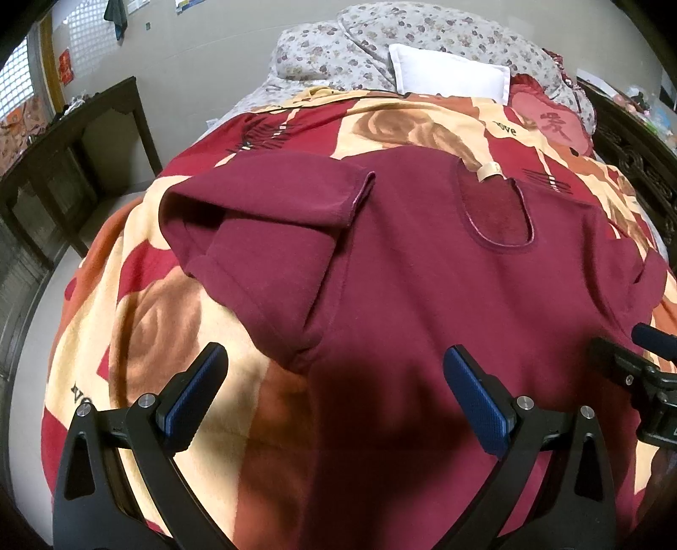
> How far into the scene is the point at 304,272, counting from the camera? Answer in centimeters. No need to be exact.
16
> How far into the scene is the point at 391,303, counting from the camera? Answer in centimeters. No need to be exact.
17
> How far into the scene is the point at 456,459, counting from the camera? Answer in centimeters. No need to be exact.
12
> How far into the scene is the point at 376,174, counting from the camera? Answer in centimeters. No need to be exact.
21
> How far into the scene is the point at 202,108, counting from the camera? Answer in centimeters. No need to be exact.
106
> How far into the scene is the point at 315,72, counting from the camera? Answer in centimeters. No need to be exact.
66
